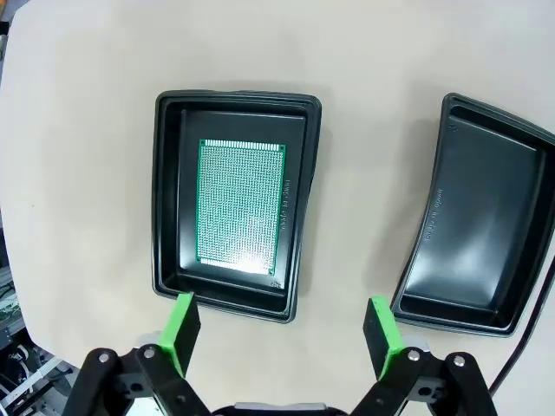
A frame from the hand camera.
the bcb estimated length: 119 mm.
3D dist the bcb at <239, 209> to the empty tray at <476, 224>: 217 mm.
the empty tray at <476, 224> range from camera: 239 mm.
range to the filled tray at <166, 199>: 271 mm.
